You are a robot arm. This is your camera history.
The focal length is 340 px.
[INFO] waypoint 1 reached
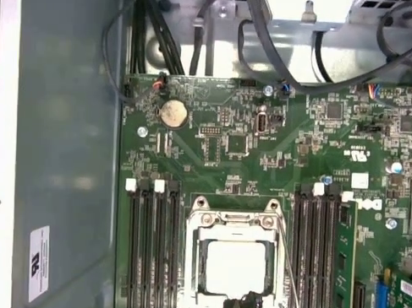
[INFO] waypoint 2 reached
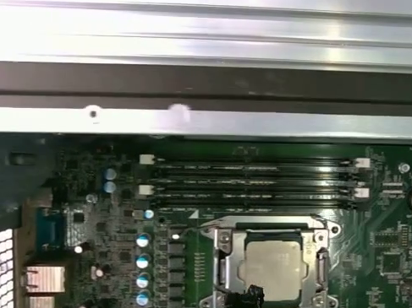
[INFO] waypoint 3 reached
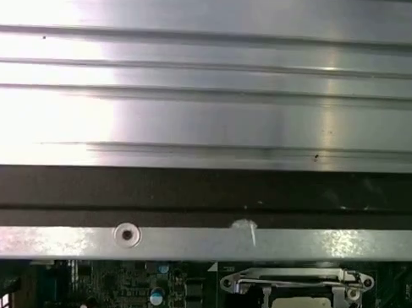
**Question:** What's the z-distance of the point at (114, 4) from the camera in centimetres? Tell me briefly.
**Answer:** Close to 23.7 cm.

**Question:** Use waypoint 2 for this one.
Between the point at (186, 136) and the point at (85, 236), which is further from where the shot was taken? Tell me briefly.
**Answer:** The point at (85, 236), I'd say.

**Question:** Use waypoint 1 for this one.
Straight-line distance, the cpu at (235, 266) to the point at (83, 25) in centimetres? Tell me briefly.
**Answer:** roughly 18.6 cm

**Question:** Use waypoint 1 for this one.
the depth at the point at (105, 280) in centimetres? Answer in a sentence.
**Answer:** I'd estimate 23.8 cm.

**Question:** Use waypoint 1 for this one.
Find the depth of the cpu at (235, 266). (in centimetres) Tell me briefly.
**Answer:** About 24.4 cm from the camera.

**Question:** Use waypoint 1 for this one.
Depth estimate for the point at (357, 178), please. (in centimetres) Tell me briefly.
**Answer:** Looks like 25.4 cm.

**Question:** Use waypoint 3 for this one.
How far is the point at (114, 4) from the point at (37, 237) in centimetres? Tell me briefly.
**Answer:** About 21.1 cm.

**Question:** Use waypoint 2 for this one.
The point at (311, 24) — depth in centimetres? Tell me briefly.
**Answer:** 26.5 cm.

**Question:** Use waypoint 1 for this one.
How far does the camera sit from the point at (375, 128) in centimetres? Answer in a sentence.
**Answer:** The depth is 25.0 cm.

